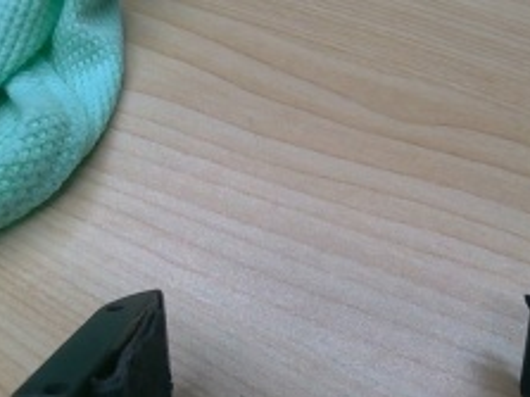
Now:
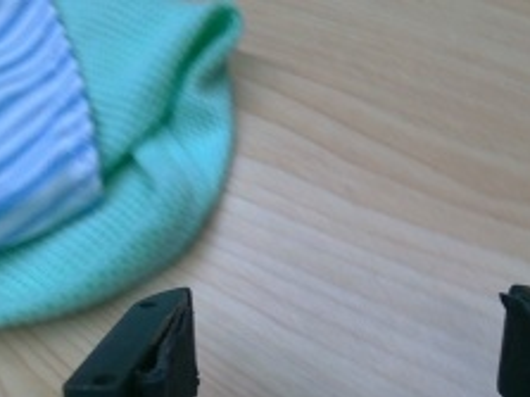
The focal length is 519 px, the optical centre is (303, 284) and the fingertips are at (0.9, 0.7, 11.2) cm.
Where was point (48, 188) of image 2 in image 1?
out of view
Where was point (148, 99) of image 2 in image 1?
[22, 28]
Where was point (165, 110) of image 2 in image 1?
[43, 41]
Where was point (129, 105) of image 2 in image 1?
out of view
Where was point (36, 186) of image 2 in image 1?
out of view
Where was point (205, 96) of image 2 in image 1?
[90, 26]
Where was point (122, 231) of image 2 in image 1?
out of view
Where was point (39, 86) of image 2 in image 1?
out of view
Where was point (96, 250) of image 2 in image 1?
out of view
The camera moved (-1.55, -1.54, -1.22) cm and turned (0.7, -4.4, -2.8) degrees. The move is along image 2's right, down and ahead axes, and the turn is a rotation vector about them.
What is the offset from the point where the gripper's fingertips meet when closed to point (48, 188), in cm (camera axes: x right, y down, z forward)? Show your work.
In image 1: out of view, so can't triangulate
Depth ≈ 14.5 cm
Right of the camera = (x - centre x) × depth / focal length = (48 - 303) × 14.5 / 519 = -7.1 cm
Down from the camera = (y - centre y) × depth / focal length = (188 - 284) × 14.5 / 519 = -2.7 cm
From the fingertips = (right, down, depth) - fingertips = (-7.1, -2.7, 14.5) - (0.9, 0.7, 11.2) = (-8.0, -3.4, 3.3) cm
Is that point where the fingertips would close? no
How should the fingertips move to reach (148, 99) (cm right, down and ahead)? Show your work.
In image 1: (22, 28)
Lens distortion: small
With the camera's turn undone = (22, 28) rotated by (-0.7, 4.4, 2.8) degrees = (85, 33)
Shift in y = 33 - 99 = -66 px
Pixels from centre = 33 - 284 = -251 px
Depth = (focal length × move down - pixels from centre × move ahead) / shift = (519 × (-1.54) - (-251) × (-1.22)) / (-66) = (-799.26 - 306.22) / (-66) = -1105.48 / (-66) = 16.7 cm
Right of the camera = (x - centre x) × depth / focal length = (148 - 303) × 16.7 / 519 = -5.0 cm
Down from the camera = (y - centre y) × depth / focal length = (99 - 284) × 16.7 / 519 = -6.0 cm
From the fingertips = (right, down, depth) - fingertips = (-5.0, -6.0, 16.7) - (0.9, 0.7, 11.2) = (-5.9, -6.7, 5.5) cm
Is that point where the fingertips would close? no
